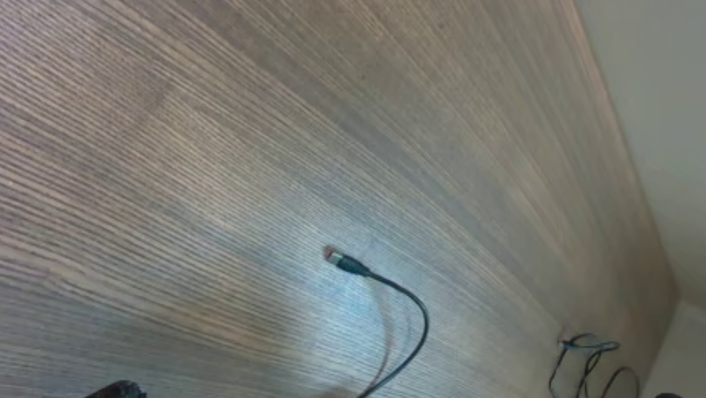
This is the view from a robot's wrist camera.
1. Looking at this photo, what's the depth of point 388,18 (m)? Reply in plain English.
Point 388,18 appears at a camera distance of 0.319 m.
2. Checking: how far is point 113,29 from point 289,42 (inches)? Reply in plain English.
The Euclidean distance from point 113,29 to point 289,42 measures 3.4 in.
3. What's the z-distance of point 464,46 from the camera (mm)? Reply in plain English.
Relative to the camera, point 464,46 sits at a depth of 372 mm.
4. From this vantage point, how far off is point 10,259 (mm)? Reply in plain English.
The range from the camera to point 10,259 is 218 mm.
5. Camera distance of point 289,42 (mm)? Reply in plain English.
Looking through the camera, point 289,42 is about 280 mm away.
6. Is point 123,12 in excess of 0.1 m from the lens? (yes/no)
yes
